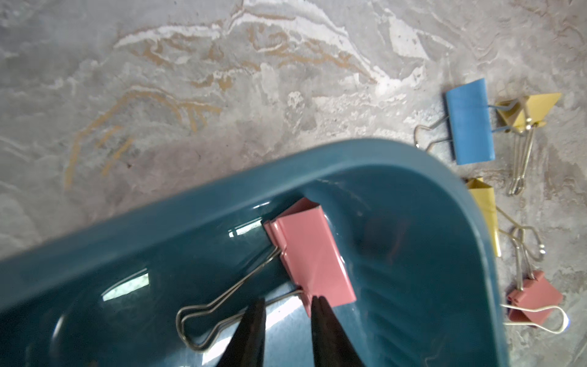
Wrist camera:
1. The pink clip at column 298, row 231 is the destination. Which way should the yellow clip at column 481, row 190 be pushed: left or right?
left
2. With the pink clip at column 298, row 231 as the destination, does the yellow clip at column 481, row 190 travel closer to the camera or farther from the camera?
closer
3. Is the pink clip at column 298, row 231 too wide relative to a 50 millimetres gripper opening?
no
